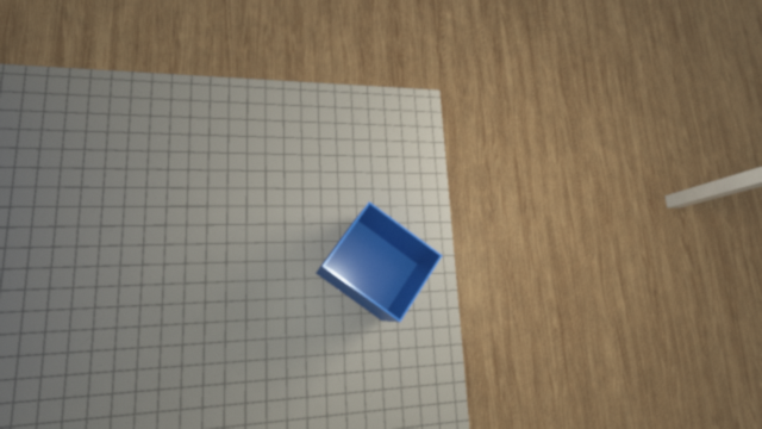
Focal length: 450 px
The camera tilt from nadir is 18 deg.
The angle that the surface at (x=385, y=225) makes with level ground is 90 deg.
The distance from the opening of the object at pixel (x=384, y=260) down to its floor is 13.6 centimeters.
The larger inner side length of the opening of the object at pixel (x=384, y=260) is 15.4 centimeters.
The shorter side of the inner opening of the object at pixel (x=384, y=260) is 13.2 centimeters.
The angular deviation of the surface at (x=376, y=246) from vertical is 90 deg.
